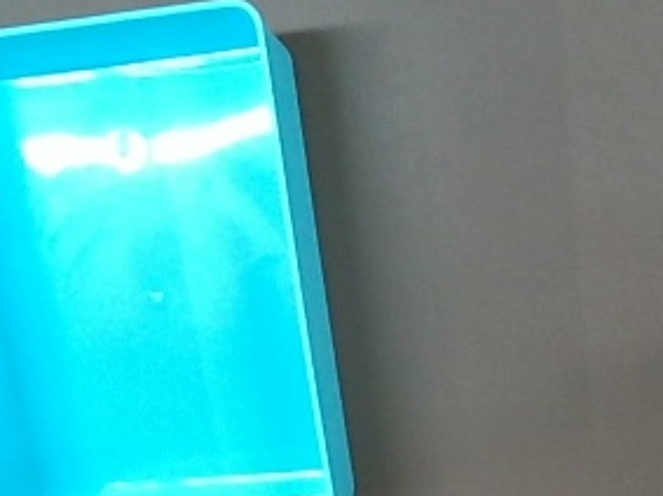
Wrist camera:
How far is it from the spot at pixel (90, 487) over to the spot at pixel (148, 230)? I need it in cm.

about 18.6 cm

Depth reading at the spot at pixel (350, 94)? I need it in cm.

about 58.5 cm

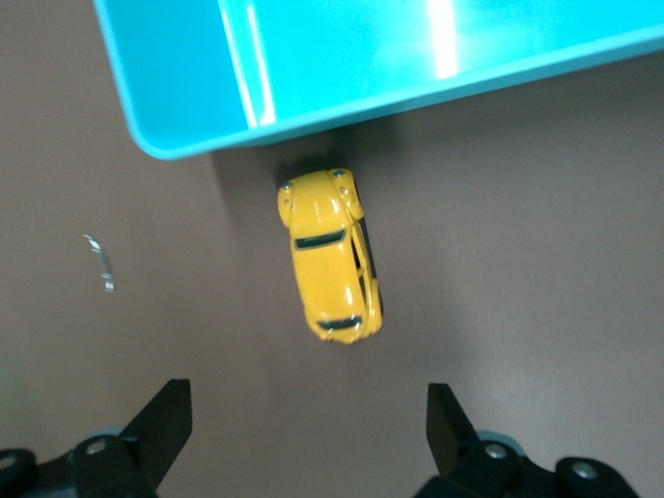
How far is it from the spot at pixel (65, 21) over to the spot at pixel (457, 269)? I need it in cm.

about 29.4 cm

Depth reading at the spot at pixel (149, 38)? I need it in cm.

about 16.8 cm

